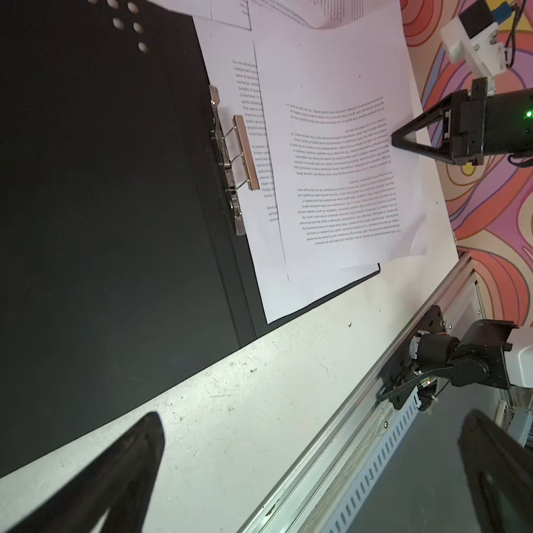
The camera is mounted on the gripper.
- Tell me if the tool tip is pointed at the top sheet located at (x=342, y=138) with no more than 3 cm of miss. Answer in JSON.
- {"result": false}
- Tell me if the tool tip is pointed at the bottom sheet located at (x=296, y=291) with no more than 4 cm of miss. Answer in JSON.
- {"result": false}
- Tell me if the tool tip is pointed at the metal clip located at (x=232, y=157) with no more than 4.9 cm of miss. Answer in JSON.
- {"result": false}
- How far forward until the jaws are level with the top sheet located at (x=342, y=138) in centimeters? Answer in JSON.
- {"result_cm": 39}
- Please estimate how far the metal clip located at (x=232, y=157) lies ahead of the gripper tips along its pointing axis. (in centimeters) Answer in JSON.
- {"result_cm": 26}
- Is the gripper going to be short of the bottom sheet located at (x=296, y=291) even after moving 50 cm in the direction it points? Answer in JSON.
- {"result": false}
